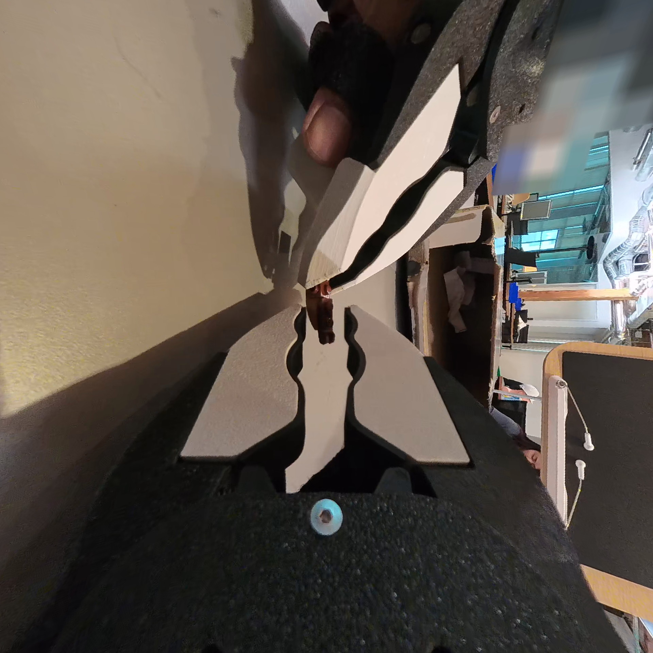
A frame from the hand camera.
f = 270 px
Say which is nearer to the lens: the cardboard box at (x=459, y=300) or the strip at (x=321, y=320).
The strip is the nearer one.
